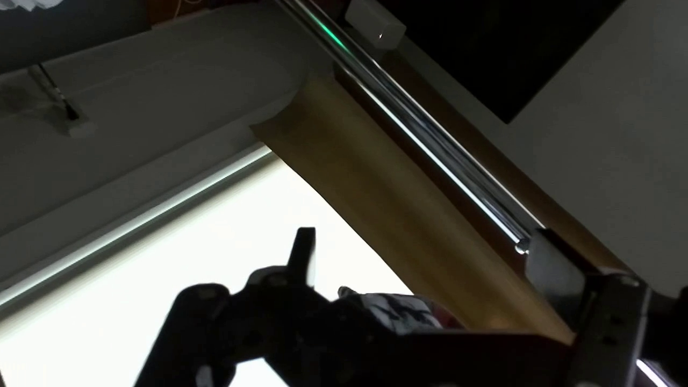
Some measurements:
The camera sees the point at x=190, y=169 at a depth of 127.7 cm.
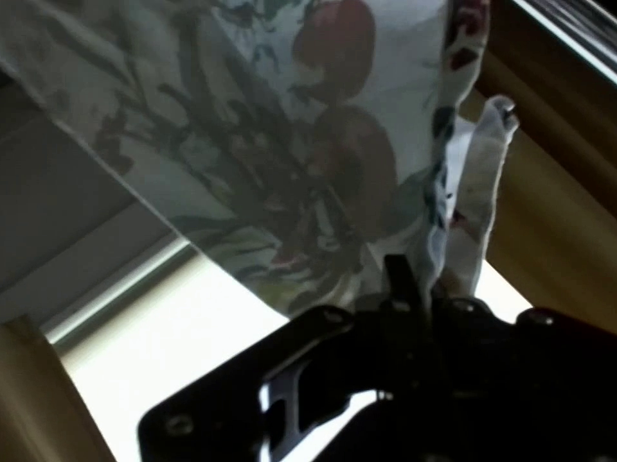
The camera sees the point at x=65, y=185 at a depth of 124.0 cm.
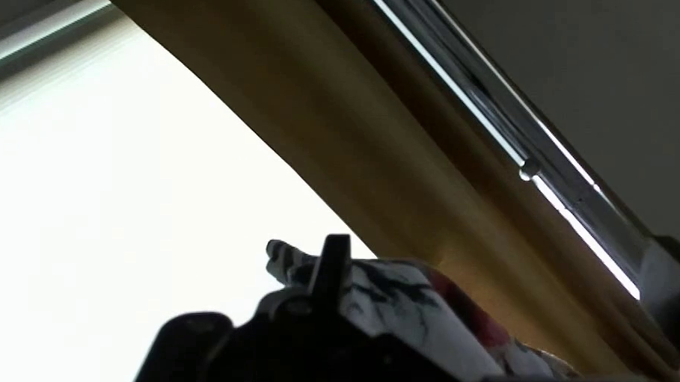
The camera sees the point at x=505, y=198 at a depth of 110.9 cm.
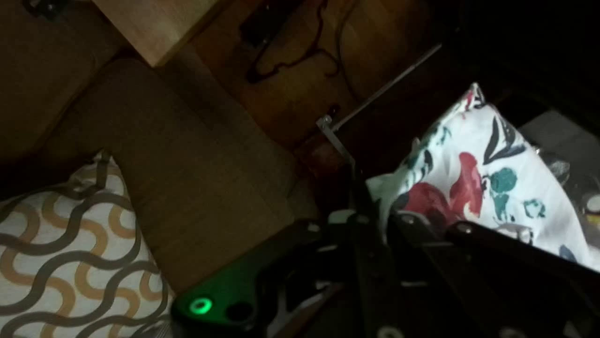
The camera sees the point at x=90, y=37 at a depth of 67.0 cm.
